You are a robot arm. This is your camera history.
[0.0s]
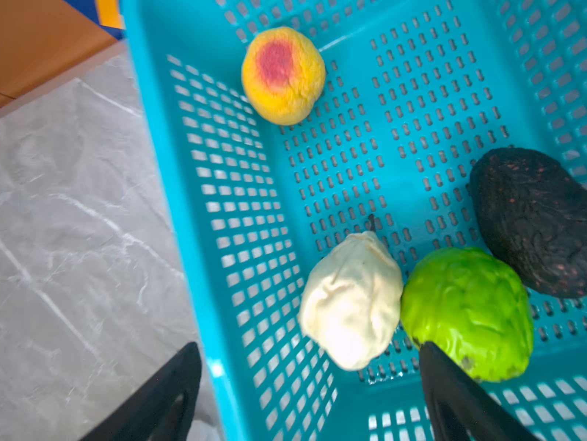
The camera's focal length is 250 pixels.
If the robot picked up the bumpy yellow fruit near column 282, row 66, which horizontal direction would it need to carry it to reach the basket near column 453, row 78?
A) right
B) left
A) right
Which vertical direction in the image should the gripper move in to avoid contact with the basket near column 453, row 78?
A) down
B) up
A) down
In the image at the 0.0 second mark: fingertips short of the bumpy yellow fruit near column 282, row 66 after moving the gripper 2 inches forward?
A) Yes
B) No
A) Yes
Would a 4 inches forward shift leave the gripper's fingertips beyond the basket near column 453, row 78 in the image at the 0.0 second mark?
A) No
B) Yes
A) No
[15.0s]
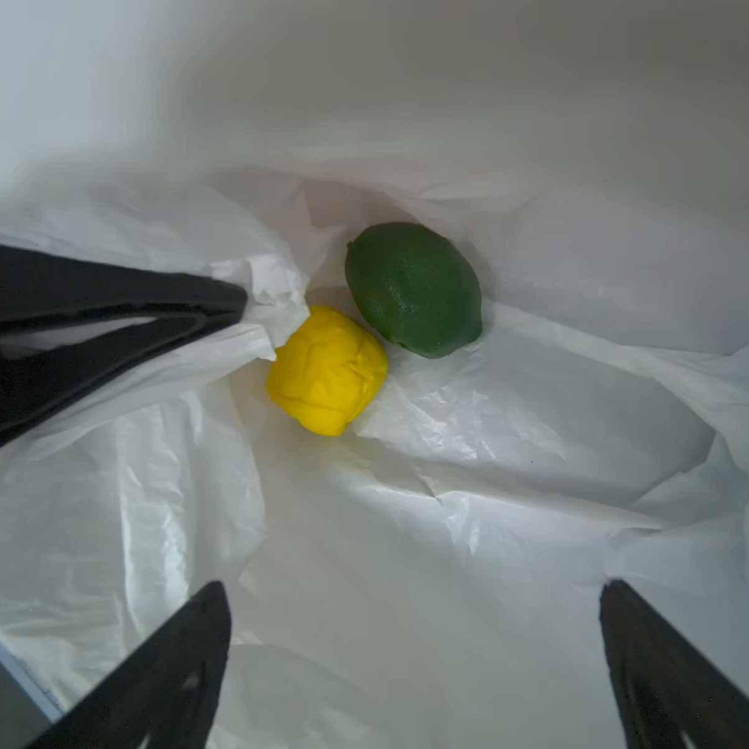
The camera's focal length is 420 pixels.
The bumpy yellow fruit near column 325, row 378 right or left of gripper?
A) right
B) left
B) left
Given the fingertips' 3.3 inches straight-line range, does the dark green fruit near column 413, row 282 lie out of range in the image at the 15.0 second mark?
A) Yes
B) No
A) Yes
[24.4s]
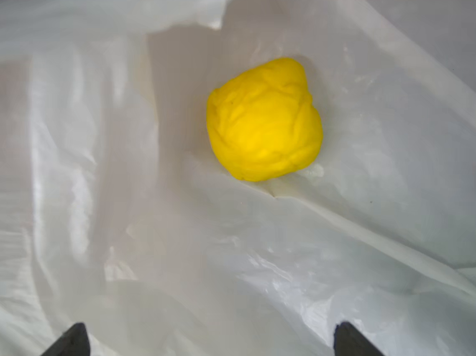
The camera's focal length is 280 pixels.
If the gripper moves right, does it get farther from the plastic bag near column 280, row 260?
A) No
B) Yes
A) No
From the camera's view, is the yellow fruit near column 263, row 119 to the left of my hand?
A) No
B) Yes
A) No
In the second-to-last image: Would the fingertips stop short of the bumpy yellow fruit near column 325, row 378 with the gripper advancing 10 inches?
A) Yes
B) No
B) No
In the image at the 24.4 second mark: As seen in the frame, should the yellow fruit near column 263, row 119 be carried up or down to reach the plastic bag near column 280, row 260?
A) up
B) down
B) down
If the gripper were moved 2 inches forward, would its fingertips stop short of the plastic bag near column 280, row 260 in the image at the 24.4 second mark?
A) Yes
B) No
A) Yes
